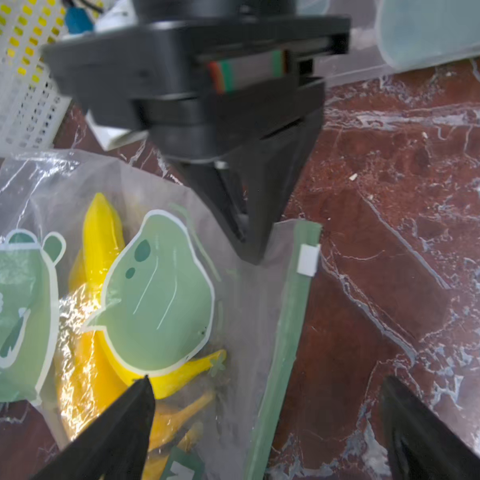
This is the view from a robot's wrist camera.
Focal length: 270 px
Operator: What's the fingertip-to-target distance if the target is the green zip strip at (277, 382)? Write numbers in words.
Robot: Three inches.
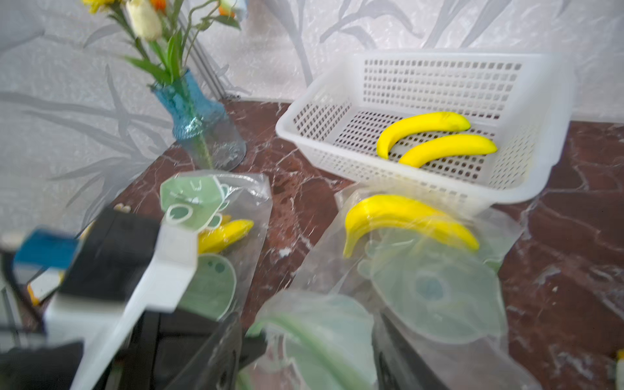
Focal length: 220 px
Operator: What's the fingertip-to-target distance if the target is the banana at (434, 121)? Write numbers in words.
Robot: Sixteen inches.
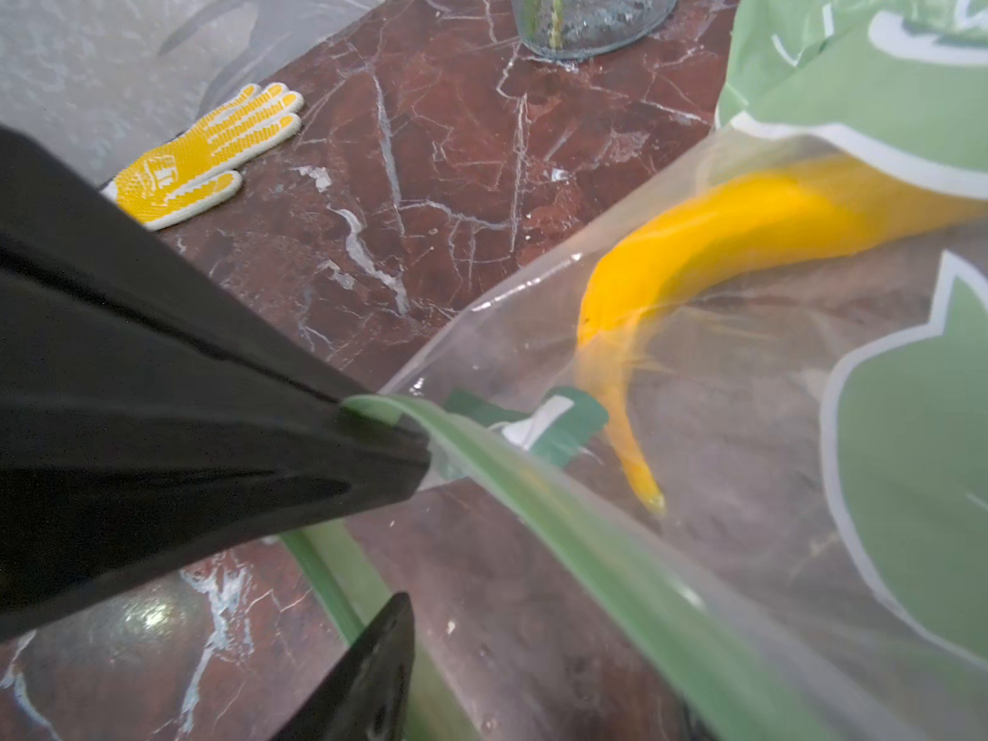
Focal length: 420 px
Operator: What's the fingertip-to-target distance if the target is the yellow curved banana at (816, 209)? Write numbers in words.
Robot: Six inches.
